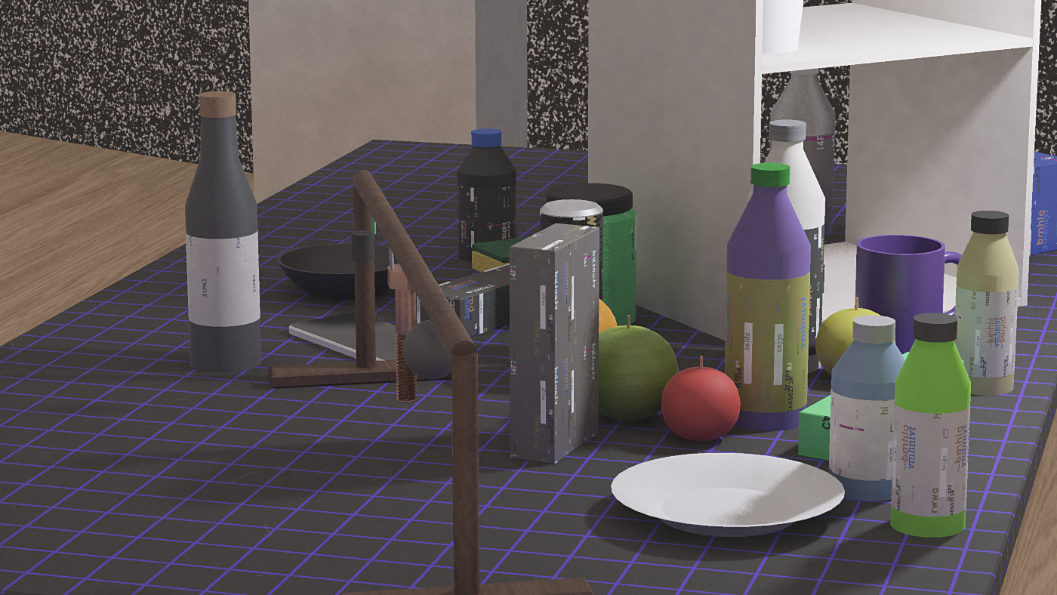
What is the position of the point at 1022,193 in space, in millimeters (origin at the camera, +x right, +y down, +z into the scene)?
(450, -94, 2393)

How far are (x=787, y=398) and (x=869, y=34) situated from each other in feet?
1.572

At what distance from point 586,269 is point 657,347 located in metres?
0.103

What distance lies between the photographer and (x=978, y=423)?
205.8 centimetres

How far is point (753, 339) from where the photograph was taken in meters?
2.025

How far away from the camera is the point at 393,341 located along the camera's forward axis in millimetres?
2268

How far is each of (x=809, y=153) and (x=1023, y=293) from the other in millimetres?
330

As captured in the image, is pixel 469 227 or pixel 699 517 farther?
pixel 469 227

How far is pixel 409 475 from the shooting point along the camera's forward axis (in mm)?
1936

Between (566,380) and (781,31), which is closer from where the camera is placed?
(566,380)

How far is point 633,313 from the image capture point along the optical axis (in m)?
2.337

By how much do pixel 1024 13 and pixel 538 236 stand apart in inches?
24.62

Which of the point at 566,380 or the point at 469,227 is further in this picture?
the point at 469,227

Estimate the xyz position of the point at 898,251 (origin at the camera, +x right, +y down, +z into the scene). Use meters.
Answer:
(0.322, -0.040, 2.289)

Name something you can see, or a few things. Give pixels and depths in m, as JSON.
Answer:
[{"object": "bottle", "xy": [987, 305], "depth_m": 2.116}, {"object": "plate", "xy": [728, 492], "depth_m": 1.883}]

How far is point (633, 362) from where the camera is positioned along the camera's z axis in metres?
2.029

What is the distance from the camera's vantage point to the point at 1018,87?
2379 millimetres

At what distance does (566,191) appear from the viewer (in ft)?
7.621
